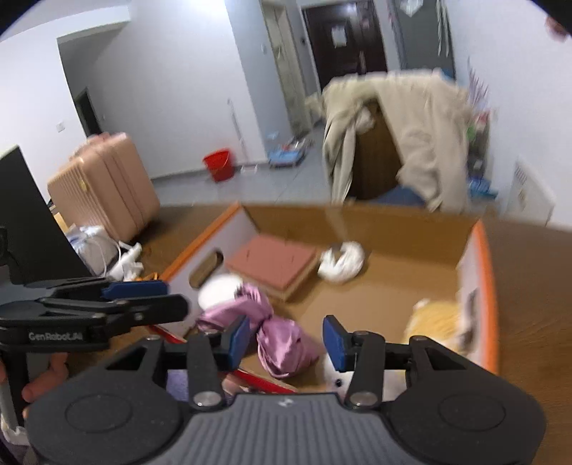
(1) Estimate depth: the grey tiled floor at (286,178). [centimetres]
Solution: It's 246.1cm away.
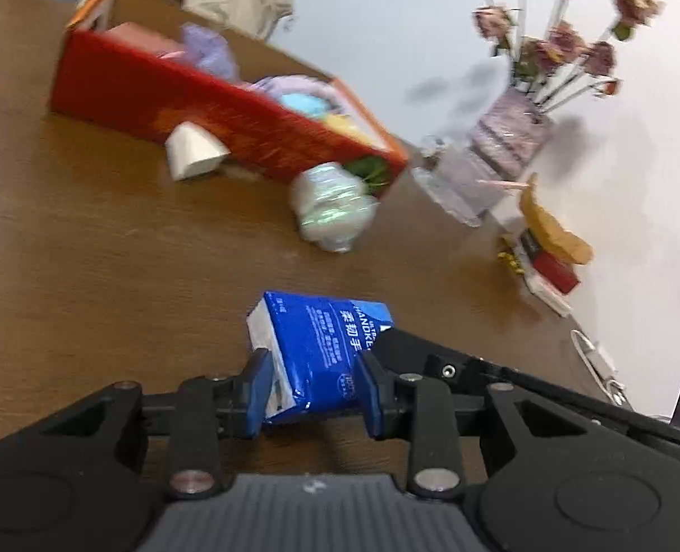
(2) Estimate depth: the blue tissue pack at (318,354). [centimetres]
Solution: It's 15.9cm away.
